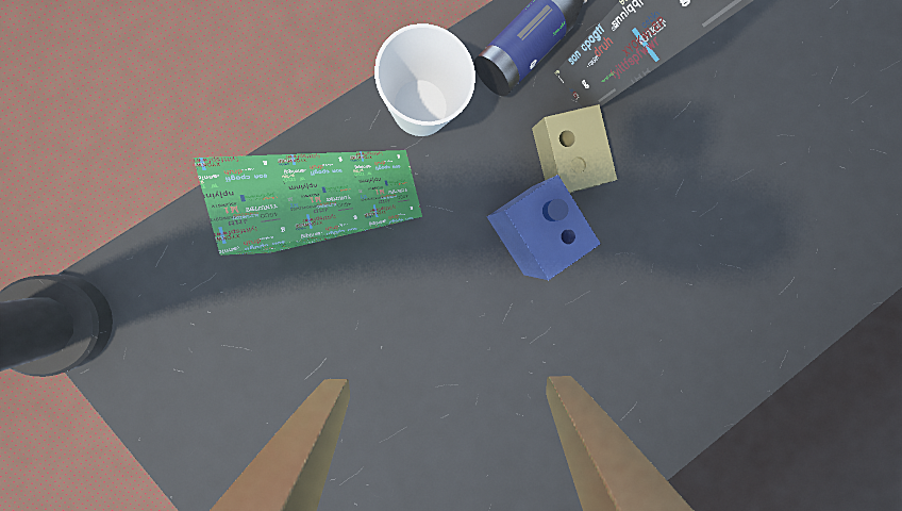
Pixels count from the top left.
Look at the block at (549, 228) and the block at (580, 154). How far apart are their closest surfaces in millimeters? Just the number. 10
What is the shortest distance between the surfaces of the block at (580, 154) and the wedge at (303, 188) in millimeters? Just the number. 137
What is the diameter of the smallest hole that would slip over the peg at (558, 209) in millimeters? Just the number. 19
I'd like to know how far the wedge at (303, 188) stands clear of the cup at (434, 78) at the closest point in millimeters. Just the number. 17
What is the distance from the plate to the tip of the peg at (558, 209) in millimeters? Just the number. 13
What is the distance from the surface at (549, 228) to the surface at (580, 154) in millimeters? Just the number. 94
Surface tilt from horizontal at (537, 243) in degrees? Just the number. 0
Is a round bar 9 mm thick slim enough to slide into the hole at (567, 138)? Yes
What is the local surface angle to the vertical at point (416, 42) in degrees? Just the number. 10
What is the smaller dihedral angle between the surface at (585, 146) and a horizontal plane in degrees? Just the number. 0
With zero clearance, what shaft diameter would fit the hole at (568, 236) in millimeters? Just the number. 14
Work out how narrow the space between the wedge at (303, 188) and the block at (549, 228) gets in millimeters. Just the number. 68
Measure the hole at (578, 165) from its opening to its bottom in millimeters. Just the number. 4
